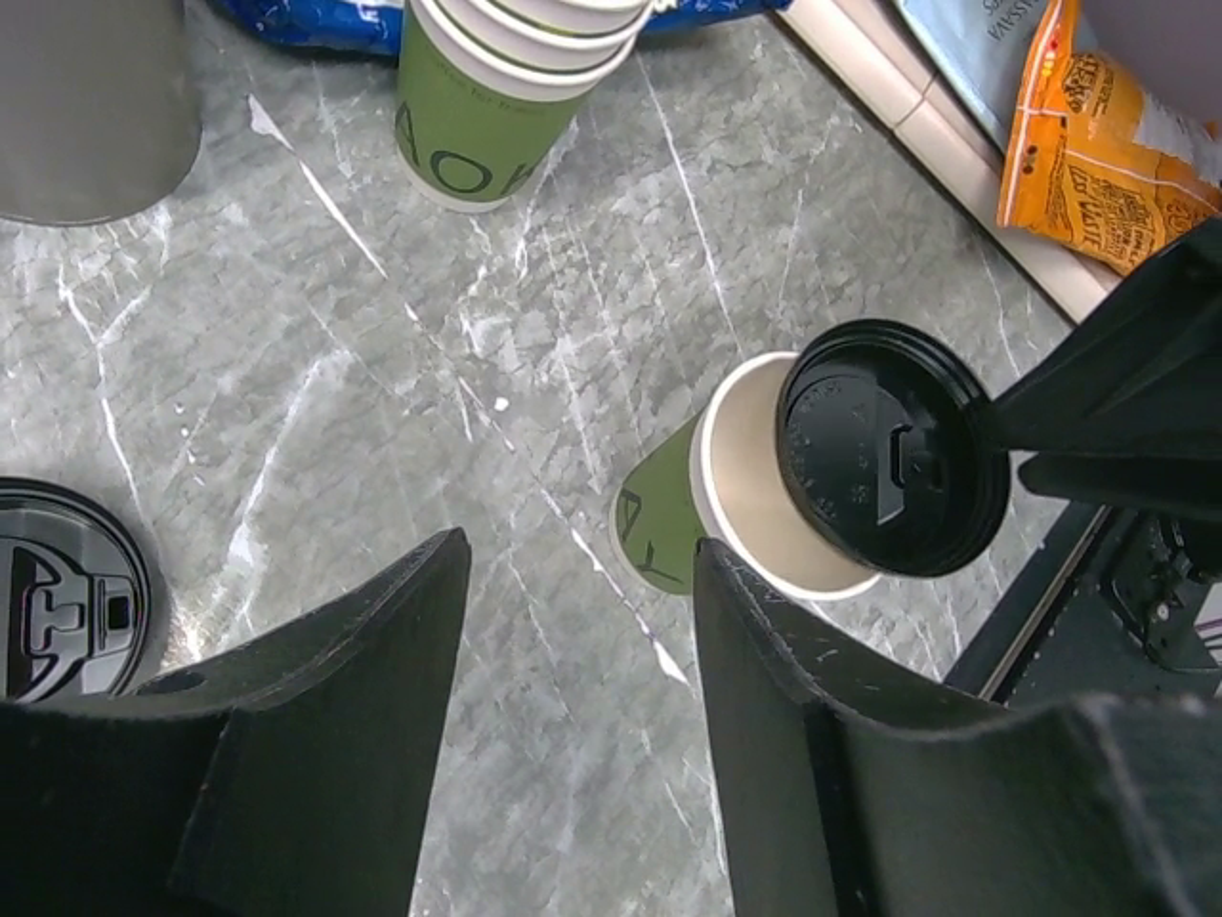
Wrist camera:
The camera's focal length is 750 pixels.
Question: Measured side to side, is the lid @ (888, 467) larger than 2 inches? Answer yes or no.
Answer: yes

